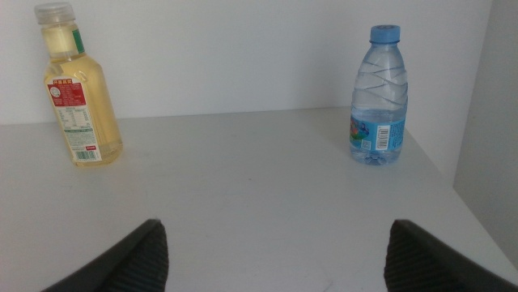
* **the yellow-liquid bottle lateral side:** Left
* **tool tip to the yellow-liquid bottle along axis:** 344 millimetres
